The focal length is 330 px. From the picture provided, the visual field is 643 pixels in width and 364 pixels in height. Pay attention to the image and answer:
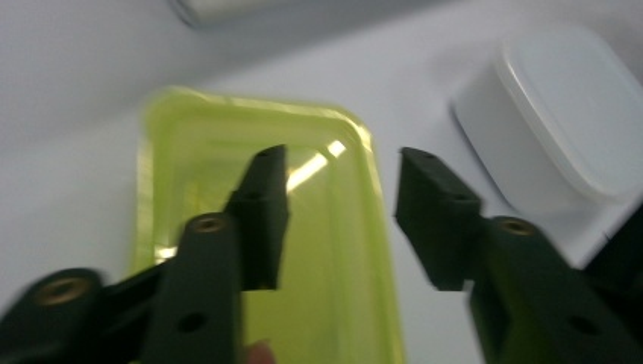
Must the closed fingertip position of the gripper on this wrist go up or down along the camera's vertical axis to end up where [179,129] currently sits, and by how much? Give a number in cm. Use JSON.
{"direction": "up", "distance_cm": 3.4}

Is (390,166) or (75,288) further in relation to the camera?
(390,166)

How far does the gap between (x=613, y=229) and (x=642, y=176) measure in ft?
0.30

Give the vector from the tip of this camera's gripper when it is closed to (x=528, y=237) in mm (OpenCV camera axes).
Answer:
(35, 10, -41)

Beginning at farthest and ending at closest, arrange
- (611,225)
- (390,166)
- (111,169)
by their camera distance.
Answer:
(611,225) > (390,166) > (111,169)

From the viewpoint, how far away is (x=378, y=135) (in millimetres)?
240

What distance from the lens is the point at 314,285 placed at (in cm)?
18.8

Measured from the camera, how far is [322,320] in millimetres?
183

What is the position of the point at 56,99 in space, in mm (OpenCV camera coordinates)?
(-152, -48, 188)

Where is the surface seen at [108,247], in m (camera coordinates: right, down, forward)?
(-0.109, 0.034, 0.168)

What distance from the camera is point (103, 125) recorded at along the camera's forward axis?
18.9 cm

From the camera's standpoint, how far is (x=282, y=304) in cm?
18.0

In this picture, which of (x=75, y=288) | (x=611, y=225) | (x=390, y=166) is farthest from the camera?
(x=611, y=225)

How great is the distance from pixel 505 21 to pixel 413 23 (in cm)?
11.7

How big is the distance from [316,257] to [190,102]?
0.399ft

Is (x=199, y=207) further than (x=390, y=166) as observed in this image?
No

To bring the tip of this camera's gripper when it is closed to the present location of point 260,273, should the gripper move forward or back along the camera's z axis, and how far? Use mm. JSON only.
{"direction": "back", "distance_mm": 26}

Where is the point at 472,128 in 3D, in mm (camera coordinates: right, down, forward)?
(114, -41, 248)

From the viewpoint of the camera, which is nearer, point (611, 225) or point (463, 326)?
point (463, 326)

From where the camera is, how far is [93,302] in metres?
0.06

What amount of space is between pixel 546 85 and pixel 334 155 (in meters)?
0.14

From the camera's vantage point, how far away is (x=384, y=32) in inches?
11.07

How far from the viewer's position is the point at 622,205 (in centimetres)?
28.3

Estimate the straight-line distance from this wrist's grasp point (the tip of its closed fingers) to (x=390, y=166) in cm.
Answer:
12.8

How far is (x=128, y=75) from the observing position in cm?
20.5

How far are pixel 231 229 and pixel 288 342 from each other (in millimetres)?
125

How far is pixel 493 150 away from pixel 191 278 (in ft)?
0.77
